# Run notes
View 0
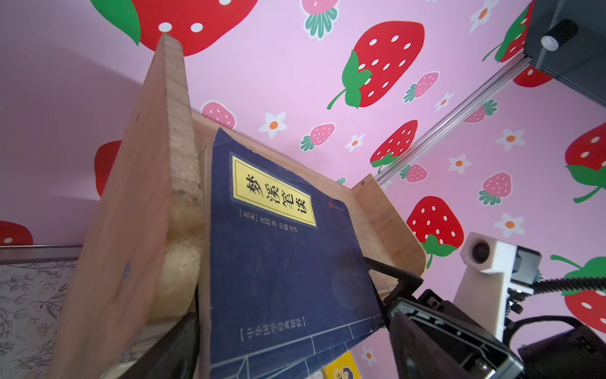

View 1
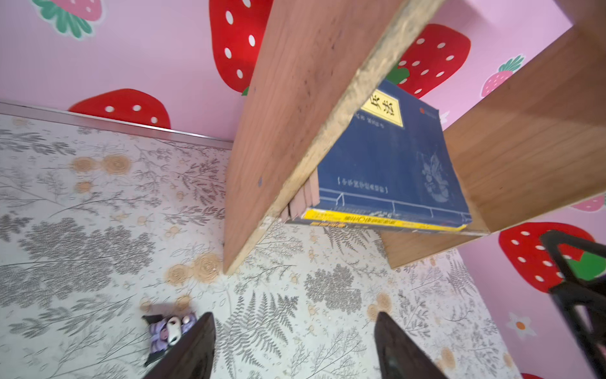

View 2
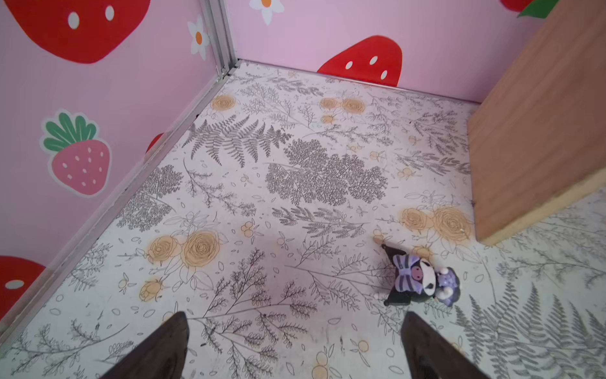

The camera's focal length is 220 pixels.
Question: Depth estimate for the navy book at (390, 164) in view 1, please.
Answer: Roughly 18.8 cm

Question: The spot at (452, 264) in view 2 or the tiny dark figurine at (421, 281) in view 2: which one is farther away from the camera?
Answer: The spot at (452, 264) in view 2

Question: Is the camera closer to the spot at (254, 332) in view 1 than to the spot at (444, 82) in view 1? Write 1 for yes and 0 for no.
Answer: 1

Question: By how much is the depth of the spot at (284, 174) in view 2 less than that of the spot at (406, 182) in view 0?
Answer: 53.7 cm

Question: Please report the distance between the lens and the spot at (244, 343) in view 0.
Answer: Roughly 9.4 cm

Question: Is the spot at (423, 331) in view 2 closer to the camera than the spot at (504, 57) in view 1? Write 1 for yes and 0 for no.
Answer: 1

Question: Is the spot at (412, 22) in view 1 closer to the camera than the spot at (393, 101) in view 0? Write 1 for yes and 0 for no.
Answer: 1

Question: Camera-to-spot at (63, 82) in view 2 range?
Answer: Roughly 22.8 cm

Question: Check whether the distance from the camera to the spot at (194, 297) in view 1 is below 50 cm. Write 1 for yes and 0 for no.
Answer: 1

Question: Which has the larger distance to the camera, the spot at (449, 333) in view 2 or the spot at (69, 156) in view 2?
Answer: The spot at (69, 156) in view 2

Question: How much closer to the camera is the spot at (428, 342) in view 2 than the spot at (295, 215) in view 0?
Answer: 10.0 cm

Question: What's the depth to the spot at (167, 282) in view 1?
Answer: Roughly 30.3 cm

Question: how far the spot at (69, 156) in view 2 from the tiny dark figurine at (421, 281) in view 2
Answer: Roughly 39.2 cm

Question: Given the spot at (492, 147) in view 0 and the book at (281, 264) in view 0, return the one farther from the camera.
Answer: The spot at (492, 147) in view 0

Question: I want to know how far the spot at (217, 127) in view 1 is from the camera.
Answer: Roughly 47.1 cm

